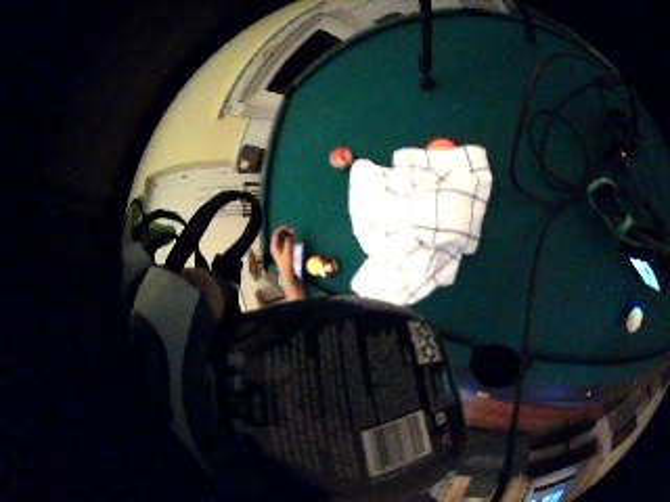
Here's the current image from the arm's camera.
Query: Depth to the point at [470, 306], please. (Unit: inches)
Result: ~12.0 inches
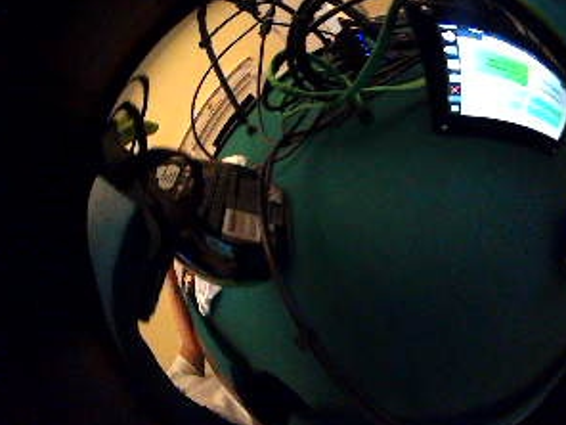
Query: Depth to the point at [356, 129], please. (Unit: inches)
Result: ~5.7 inches
